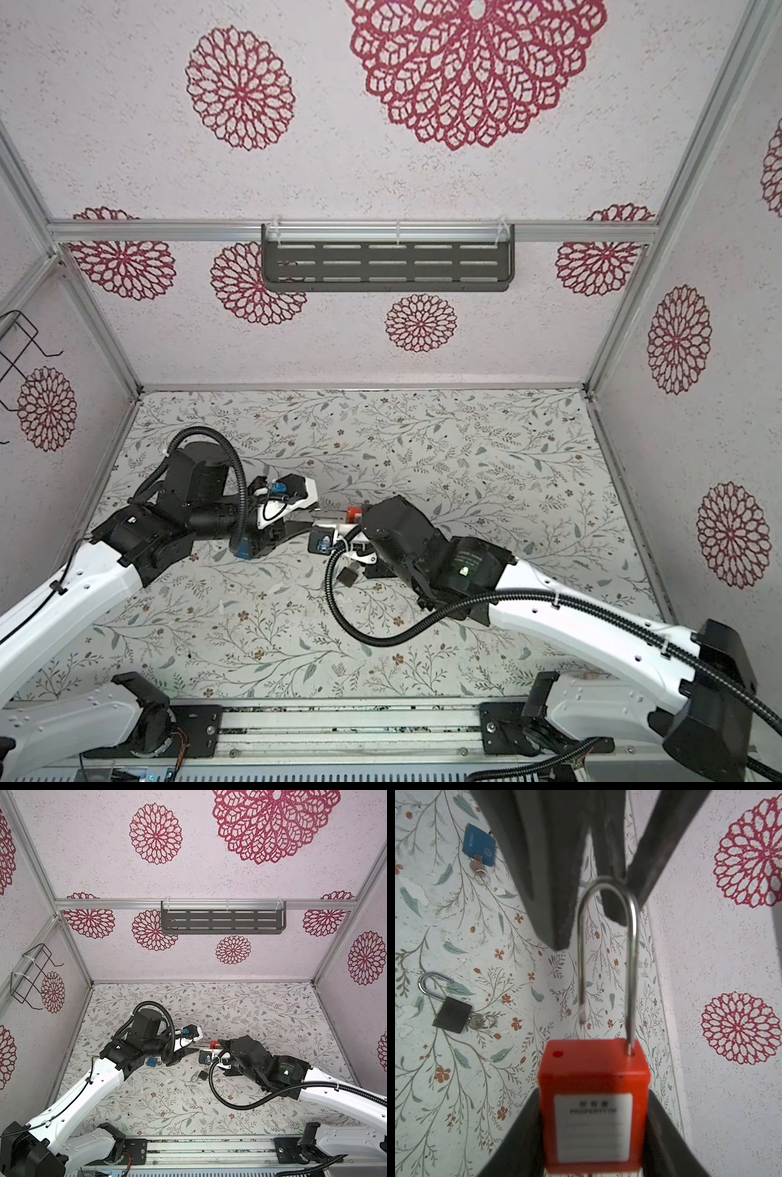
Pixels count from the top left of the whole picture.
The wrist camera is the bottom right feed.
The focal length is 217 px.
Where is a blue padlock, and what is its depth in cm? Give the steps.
Pixel: (478, 845)
Edges: (474, 858), (486, 832)
Apparent size = √((486 − 474)² + (858 − 832)²) = 29 px
Actual size ≈ 3.8 cm
Depth = focal length × actual size ÷ apparent size = 217 × 3.8 ÷ 29 = 28.4 cm
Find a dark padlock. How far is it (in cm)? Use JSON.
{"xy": [450, 1014], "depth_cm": 23.8}
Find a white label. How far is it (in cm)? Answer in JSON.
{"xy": [593, 1128], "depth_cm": 7.5}
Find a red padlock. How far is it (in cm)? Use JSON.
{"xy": [593, 1068], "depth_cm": 7.2}
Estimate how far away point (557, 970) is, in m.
0.364
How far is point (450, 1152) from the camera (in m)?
0.233
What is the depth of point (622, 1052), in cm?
7.9
